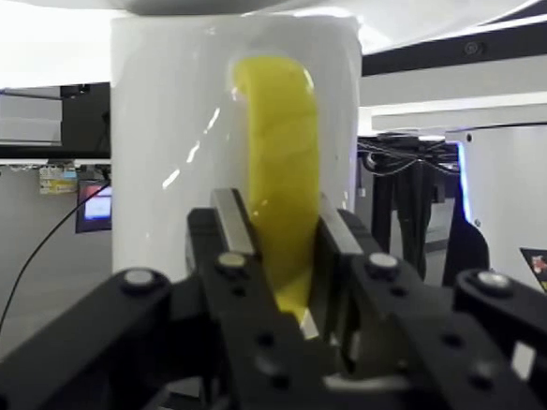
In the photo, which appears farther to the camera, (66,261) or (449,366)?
(66,261)

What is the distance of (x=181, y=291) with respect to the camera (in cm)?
12.5

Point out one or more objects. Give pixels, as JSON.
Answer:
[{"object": "white mug", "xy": [172, 137]}]

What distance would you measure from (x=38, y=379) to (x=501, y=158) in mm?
539

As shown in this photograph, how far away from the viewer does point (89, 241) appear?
4.439 meters

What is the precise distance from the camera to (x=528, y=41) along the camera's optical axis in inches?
18.27

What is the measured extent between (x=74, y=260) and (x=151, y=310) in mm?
4466

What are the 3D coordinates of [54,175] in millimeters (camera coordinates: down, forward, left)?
(-191, 4152, 1469)

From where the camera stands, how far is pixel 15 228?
4049 mm

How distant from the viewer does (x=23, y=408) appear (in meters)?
0.086

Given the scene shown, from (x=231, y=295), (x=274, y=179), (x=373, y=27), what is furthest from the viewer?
(x=373, y=27)

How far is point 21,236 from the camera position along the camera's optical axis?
4090 mm

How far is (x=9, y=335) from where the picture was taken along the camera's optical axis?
4023 millimetres

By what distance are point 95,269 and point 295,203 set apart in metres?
4.549

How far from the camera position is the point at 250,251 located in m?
0.133

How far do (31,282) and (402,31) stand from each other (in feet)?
13.983

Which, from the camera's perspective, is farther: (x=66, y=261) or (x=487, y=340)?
(x=66, y=261)

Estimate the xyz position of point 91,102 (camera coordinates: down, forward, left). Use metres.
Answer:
(-0.632, 3.815, 1.120)
